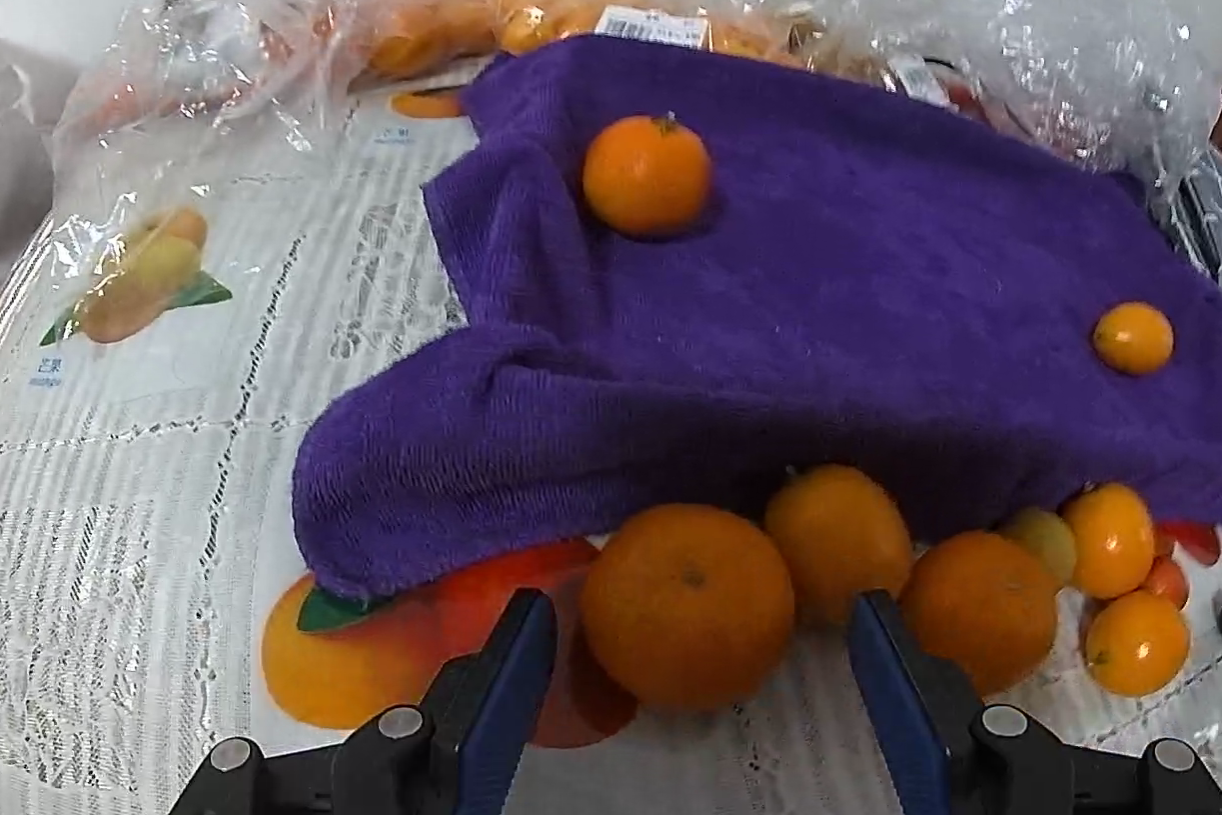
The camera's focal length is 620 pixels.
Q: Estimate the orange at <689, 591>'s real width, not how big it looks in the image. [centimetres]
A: 4.0 centimetres
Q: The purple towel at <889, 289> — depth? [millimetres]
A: 212 millimetres
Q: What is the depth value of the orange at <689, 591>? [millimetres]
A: 107 millimetres
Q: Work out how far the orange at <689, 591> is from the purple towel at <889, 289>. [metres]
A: 0.151 metres
